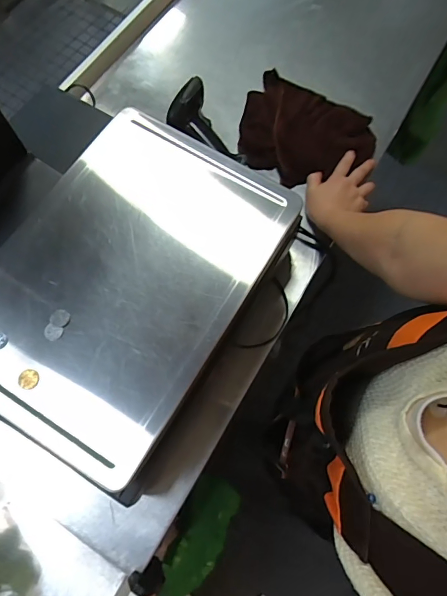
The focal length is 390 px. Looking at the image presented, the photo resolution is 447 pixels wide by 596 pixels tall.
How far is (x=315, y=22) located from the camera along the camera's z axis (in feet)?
2.353

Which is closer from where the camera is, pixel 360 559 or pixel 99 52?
pixel 360 559

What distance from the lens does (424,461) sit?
0.236 meters

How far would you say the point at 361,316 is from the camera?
1.246m

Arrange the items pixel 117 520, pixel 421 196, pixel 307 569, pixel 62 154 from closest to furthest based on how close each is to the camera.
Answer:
pixel 117 520 < pixel 62 154 < pixel 307 569 < pixel 421 196

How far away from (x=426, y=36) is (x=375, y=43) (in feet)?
0.356

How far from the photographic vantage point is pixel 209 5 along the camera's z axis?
2.324ft

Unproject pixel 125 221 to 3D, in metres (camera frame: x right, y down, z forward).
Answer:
(-0.112, -0.086, 0.447)

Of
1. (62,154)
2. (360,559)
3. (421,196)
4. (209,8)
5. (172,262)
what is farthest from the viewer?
(421,196)

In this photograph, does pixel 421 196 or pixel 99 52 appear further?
pixel 421 196

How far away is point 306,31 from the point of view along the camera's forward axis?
2.347 ft

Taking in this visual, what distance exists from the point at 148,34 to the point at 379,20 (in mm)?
430

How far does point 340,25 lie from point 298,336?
0.800 metres

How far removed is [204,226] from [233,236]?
0.054 meters

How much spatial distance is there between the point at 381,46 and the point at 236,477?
124.1 centimetres

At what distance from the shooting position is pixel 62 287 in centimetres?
42.1

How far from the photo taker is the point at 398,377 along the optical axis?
1.041 ft

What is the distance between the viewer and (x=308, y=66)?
73.0 cm

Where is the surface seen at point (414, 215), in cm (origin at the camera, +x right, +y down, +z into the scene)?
(19.0, -8.2, 39.2)

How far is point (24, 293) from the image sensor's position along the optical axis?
1.360ft

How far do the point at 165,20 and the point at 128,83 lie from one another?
141 millimetres

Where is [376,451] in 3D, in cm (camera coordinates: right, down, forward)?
(10.6, 10.7, 27.4)

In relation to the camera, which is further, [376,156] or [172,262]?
[376,156]
